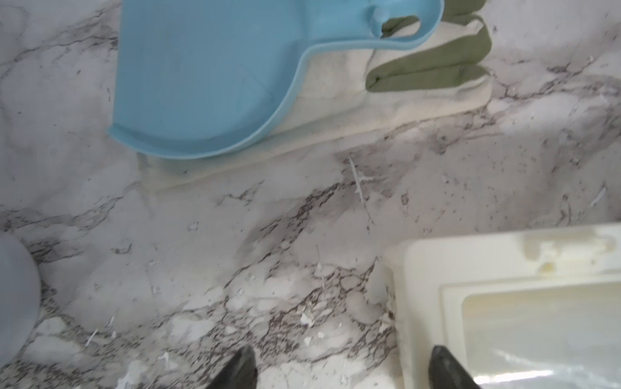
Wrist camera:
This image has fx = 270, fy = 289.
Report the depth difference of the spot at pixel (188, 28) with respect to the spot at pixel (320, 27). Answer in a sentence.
Along the optical axis, the spot at pixel (188, 28) is offset behind the spot at pixel (320, 27) by 1.4 inches.

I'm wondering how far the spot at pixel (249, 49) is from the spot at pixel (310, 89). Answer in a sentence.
Going straight from the spot at pixel (310, 89) to the spot at pixel (249, 49) covers 1.9 inches.

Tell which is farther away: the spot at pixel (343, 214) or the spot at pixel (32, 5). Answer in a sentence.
Depth comparison of the spot at pixel (343, 214) and the spot at pixel (32, 5): the farther is the spot at pixel (32, 5).

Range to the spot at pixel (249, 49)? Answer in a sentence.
In camera coordinates, the spot at pixel (249, 49) has a depth of 7.5 inches.

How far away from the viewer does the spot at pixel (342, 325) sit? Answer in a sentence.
From the viewpoint of this photo, the spot at pixel (342, 325) is 6.7 inches away.

